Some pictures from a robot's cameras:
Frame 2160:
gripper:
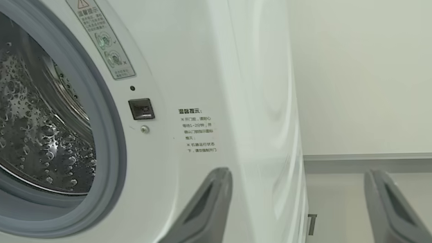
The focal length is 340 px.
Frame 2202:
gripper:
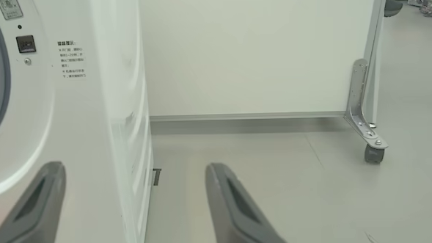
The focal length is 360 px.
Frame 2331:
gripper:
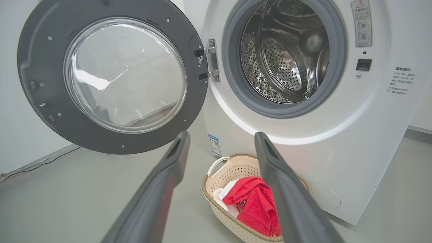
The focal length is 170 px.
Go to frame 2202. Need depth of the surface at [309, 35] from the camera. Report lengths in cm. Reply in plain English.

It's about 111.0 cm away.

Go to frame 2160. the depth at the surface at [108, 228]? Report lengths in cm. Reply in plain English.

44.4 cm or so.

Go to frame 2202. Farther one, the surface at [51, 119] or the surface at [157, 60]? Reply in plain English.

I'd go with the surface at [157, 60].

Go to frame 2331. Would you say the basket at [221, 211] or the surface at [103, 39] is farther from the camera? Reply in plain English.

My answer is the basket at [221, 211].

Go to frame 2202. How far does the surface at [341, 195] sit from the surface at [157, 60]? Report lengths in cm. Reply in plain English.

~61.0 cm

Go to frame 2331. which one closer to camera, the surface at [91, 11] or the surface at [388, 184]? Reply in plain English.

The surface at [91, 11] is nearer the lens.

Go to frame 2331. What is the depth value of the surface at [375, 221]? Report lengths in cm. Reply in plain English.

48.7 cm or so.

